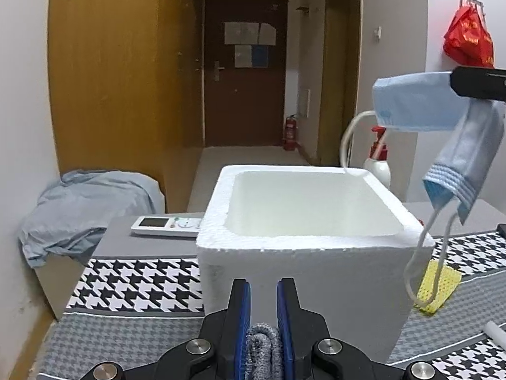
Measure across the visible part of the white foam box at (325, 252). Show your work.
Actual size ≈ 15.5 cm
Edge pixels: (203, 218), (402, 274)
Size in pixels = √((402 - 203)² + (274 - 218)²) = 207 px
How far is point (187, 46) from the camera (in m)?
2.077
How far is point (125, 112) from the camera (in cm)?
127.6
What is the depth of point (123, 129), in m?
1.311
